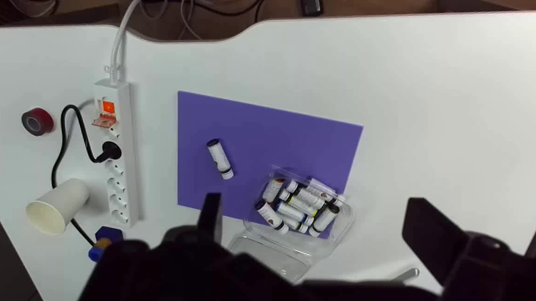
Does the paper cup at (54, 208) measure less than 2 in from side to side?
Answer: no
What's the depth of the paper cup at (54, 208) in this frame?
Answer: 28.1 in
